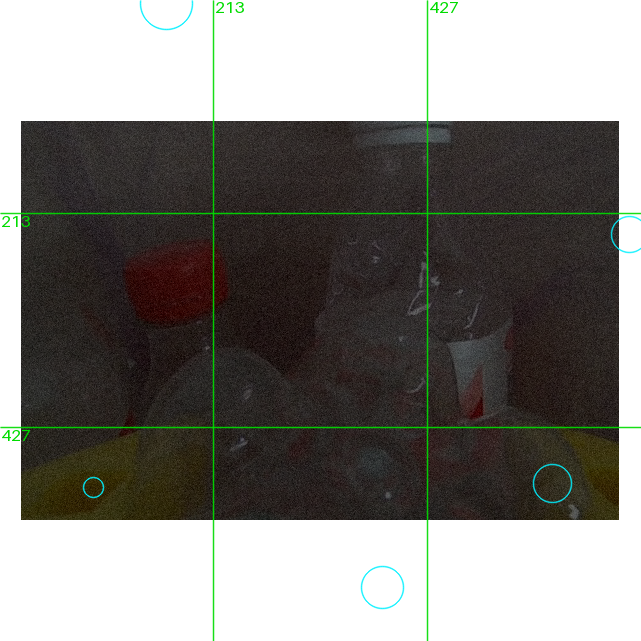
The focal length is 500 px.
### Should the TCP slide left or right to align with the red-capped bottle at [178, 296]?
left

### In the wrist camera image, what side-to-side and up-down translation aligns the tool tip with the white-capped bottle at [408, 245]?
right by 1.7 cm and up by 1.0 cm

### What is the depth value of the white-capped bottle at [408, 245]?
~15.2 cm

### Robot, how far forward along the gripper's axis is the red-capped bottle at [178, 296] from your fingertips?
~6.2 cm

